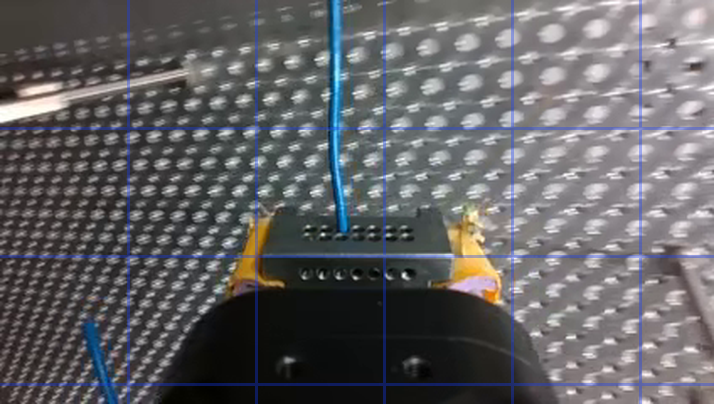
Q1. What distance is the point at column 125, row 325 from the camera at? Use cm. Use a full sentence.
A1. From the look of it, the point at column 125, row 325 is 45.0 centimeters from the camera.

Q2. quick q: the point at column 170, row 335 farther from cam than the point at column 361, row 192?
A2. yes

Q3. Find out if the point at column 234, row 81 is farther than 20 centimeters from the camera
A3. yes

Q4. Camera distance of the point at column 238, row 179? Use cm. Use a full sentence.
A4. In camera coordinates, the point at column 238, row 179 has a depth of 34.3 centimeters.

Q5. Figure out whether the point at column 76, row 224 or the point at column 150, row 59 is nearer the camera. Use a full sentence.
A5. The point at column 150, row 59 and the point at column 76, row 224 differ in depth, and the closer of them is the point at column 150, row 59.

